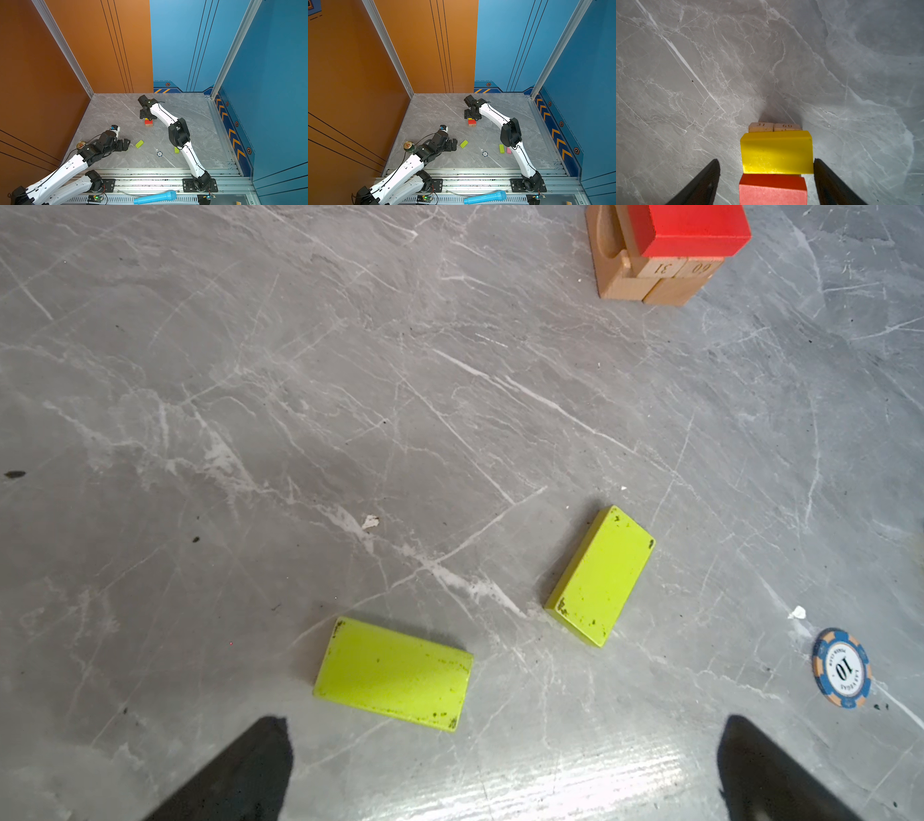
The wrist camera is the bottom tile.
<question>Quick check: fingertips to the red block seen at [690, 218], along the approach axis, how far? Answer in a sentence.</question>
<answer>Along the tool axis, the red block seen at [690, 218] sits beyond the tool tip by 19.5 centimetres.</answer>
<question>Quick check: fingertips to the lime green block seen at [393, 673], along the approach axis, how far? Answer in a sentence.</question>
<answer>Along the tool axis, the lime green block seen at [393, 673] sits beyond the tool tip by 7.3 centimetres.</answer>
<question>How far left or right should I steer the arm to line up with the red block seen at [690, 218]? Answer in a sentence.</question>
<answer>Seen from the wrist camera, the red block seen at [690, 218] is offset from the fingertips by 9.7 centimetres right.</answer>
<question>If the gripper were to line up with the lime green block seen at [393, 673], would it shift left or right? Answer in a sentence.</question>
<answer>To center on the lime green block seen at [393, 673], the arm must translate left.</answer>
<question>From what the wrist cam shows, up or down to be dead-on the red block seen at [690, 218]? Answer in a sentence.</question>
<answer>The gripper, to aim squarely at the red block seen at [690, 218], must move in the image up.</answer>
